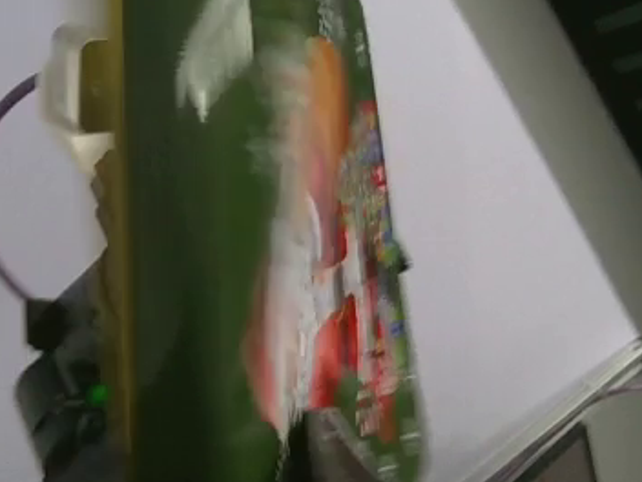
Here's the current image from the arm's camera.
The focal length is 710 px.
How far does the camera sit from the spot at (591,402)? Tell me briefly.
99.9 centimetres.

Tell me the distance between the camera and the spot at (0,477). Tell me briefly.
It's 81.5 centimetres away.

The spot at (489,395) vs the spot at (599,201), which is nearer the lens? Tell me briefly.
The spot at (489,395) is nearer.

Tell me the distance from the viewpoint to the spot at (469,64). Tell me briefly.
The camera is 93.6 centimetres from the spot at (469,64).

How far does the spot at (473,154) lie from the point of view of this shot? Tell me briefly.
The spot at (473,154) sits about 94.6 centimetres away.

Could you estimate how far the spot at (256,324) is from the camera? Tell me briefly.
The spot at (256,324) sits about 11.2 centimetres away.

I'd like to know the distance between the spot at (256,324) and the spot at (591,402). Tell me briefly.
Close to 99.0 centimetres.

